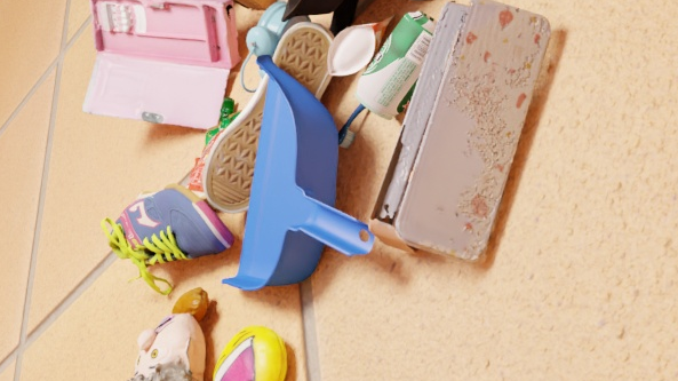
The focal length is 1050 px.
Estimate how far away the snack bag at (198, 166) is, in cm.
127.9
